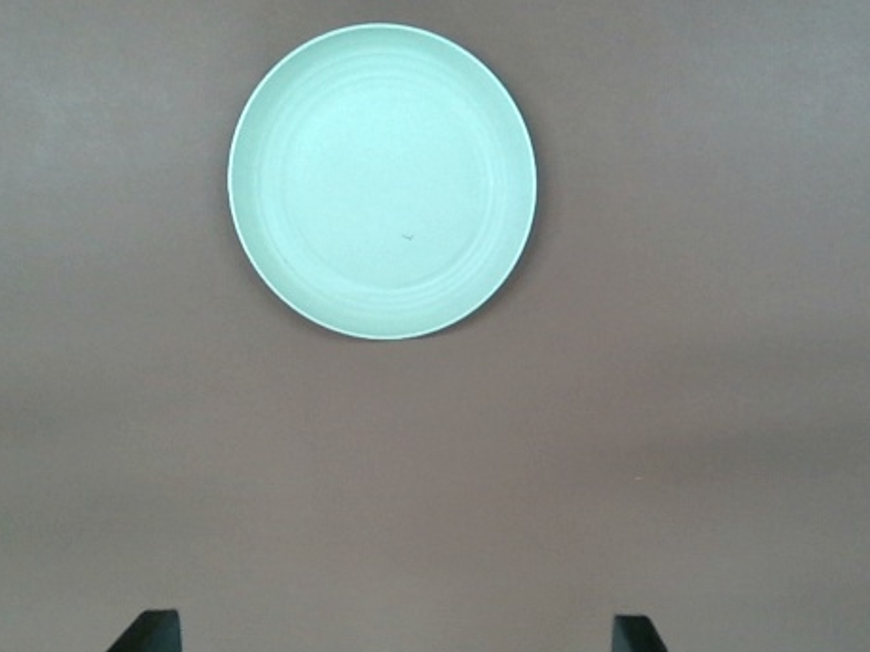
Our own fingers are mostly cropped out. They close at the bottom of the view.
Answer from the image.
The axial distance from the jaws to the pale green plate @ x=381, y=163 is 41.3cm.
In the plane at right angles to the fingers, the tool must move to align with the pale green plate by 3.8cm to the left and 16.5cm up.
